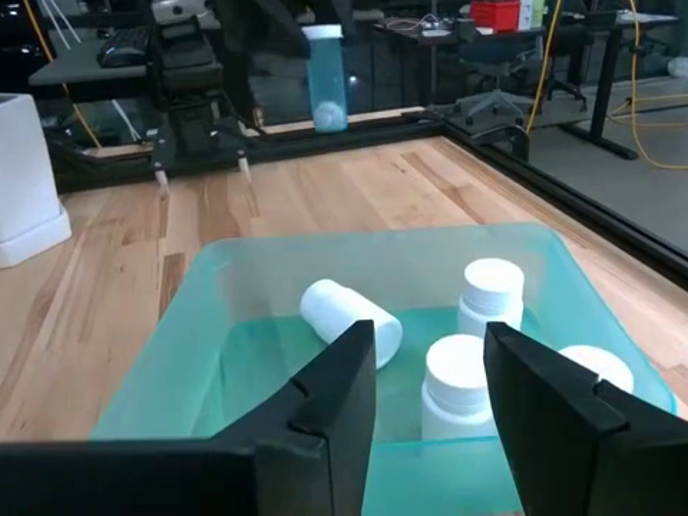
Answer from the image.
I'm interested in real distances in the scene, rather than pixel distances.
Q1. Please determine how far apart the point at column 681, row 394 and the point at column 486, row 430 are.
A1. 16 centimeters

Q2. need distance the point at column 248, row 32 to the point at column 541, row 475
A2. 31 centimeters

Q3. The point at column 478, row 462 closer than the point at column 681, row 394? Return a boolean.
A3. true

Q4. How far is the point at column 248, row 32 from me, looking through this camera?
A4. 31 centimeters

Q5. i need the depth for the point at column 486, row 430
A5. 20 centimeters

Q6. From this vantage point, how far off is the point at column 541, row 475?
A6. 7 centimeters

